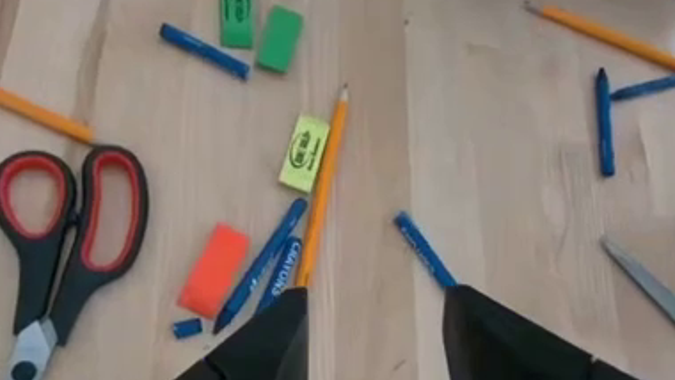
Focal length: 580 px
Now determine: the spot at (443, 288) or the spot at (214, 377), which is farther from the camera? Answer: The spot at (443, 288)
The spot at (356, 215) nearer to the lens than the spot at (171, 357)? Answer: No
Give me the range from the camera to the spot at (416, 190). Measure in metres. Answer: 0.353 m
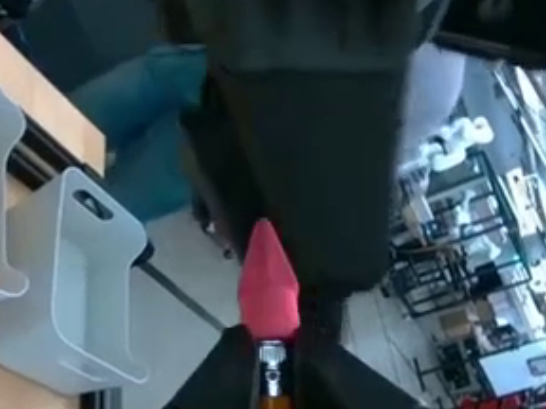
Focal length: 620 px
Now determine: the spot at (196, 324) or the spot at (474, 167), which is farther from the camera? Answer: The spot at (474, 167)
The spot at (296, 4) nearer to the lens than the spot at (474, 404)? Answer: Yes
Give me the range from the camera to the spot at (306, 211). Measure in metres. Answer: 0.099 m
